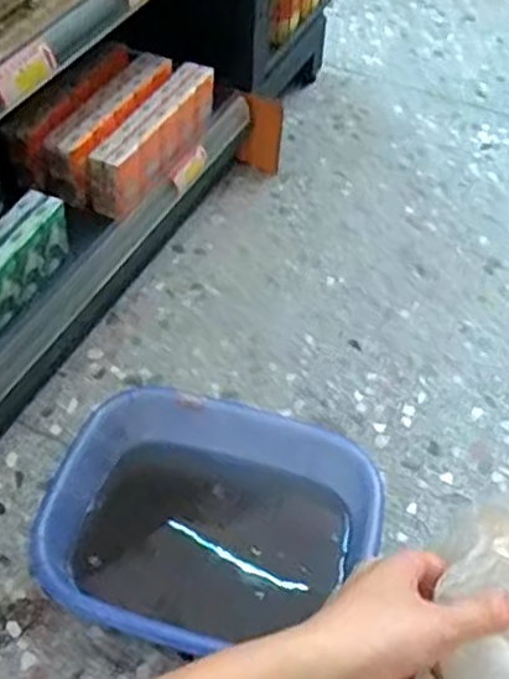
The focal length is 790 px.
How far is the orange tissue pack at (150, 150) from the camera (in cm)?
114.6
